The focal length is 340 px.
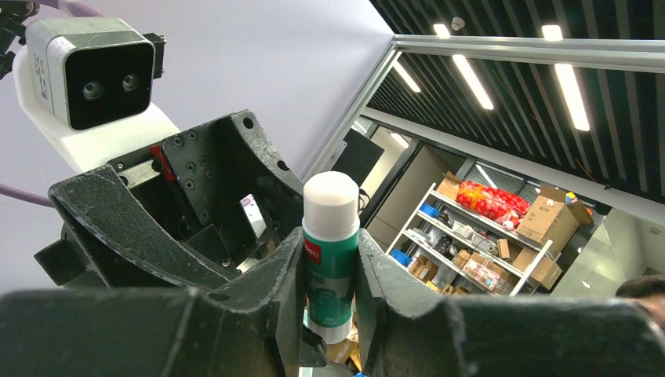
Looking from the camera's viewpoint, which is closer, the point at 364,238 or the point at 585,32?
the point at 364,238

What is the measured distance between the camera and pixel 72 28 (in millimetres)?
140

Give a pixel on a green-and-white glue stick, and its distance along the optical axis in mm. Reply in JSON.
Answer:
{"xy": [331, 212], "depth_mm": 104}

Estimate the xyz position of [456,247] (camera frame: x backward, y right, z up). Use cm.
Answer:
(-403.4, 146.1, -66.7)

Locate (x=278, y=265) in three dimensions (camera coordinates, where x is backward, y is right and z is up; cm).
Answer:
(-9.8, -1.6, -2.1)

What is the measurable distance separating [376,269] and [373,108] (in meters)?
5.765

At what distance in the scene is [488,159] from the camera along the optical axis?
4.348 meters

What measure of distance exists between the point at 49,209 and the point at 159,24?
40.9cm

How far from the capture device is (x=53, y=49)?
135 mm

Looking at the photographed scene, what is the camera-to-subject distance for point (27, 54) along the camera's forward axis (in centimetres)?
14.8

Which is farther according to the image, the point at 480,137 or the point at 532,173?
the point at 480,137

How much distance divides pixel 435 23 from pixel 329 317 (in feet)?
10.611

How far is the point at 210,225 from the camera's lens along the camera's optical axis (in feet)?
0.616

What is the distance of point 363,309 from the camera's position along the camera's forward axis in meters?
0.100

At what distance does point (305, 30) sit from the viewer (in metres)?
0.765

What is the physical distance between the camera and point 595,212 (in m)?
3.532

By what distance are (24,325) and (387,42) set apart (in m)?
0.965

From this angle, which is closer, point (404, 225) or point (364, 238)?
point (364, 238)
